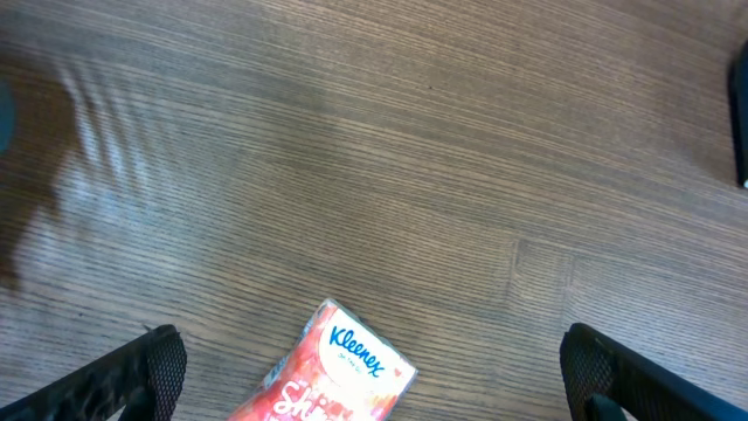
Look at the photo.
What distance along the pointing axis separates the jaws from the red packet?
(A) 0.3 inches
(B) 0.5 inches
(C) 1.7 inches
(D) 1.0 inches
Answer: C
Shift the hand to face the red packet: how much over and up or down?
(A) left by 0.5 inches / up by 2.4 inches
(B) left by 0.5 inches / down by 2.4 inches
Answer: B
